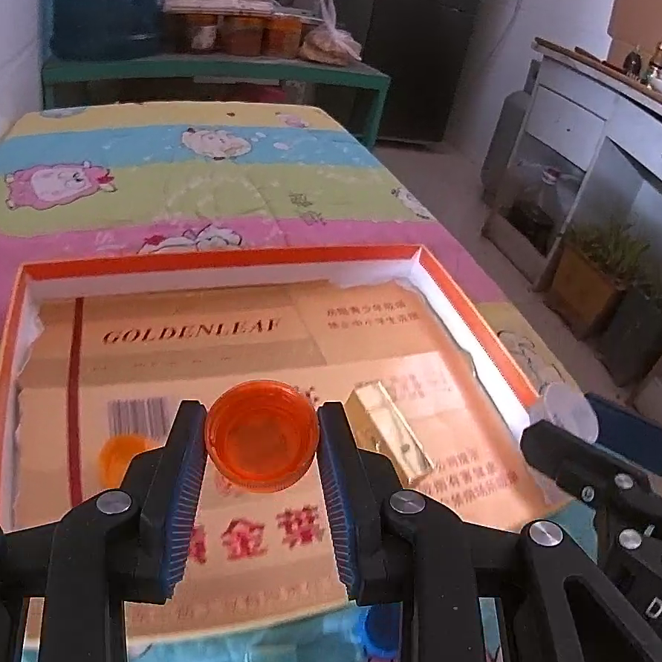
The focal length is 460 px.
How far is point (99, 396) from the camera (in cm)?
23.2
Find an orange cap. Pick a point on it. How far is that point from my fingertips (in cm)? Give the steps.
Where the fingertips would meet: pixel (264, 415), depth ≈ 13.1 cm
Orange cap: pixel (263, 429), depth ≈ 12.3 cm
Forward = object depth - fingertip depth = 12.3 - 13.1 = -0.8 cm
Right of the fingertips ≈ 0.0 cm
Down from the fingertips ≈ 0.2 cm
Straight-line distance = √(forward² + right² + down²) = √((-0.8)² + 0.0² + 0.2²) = 0.8 cm
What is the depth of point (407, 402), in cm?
26.3
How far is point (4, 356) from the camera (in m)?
0.216
